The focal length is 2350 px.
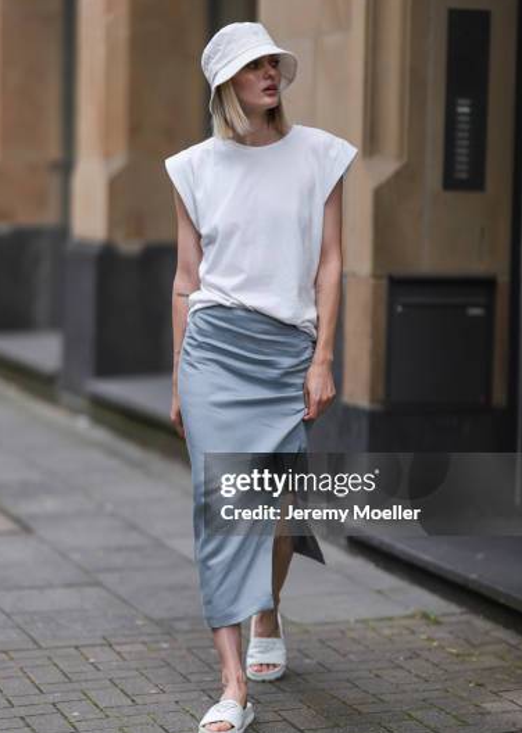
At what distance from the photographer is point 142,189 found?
15.9 meters

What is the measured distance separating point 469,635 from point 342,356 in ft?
7.87

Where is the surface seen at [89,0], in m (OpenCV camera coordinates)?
(-1.17, -2.50, 16.05)

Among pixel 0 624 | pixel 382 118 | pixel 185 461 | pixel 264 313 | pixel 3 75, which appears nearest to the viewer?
pixel 264 313

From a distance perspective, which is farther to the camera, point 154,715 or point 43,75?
point 43,75

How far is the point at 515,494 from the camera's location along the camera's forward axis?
1059 centimetres

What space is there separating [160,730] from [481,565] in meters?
2.52

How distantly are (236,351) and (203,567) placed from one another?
0.67 metres

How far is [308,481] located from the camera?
758 cm

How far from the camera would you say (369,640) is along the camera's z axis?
8.59 meters

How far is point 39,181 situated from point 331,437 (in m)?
9.64

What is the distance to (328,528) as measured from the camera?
1081 cm

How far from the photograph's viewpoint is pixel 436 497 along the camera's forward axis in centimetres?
1053

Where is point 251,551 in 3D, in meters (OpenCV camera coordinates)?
(-0.03, 0.56, 7.14)

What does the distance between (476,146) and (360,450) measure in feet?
4.82

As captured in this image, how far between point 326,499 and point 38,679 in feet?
8.71

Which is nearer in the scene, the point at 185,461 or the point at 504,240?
the point at 504,240

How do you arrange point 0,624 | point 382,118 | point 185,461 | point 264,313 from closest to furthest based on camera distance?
point 264,313 < point 0,624 < point 382,118 < point 185,461

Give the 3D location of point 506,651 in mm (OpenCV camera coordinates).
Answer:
(874, 1017, 8395)

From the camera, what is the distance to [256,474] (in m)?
7.15

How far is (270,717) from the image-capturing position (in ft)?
23.9

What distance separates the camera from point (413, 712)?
7393 millimetres

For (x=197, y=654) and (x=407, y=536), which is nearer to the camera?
(x=197, y=654)
